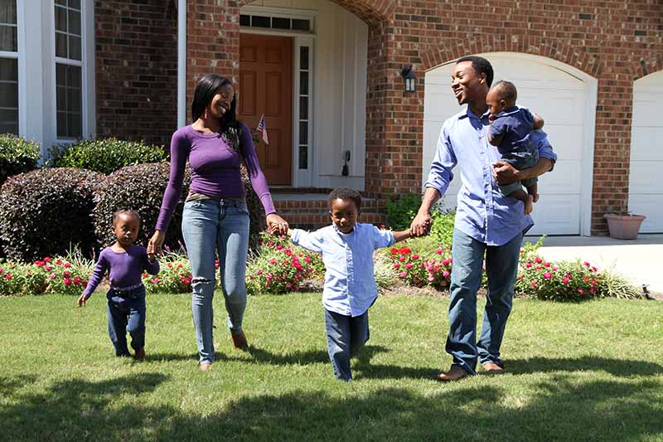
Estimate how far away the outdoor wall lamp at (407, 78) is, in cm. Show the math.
Endpoints: (406, 65), (412, 93)
True size ~ 38.7 cm
Apparent size = sqrt((412 - 406)**2 + (93 - 65)**2) = 29 px
Focal length ~ 790 px
Depth = focal length * true size / apparent size = 790 * 38.7 / 29 = 1054.2 cm
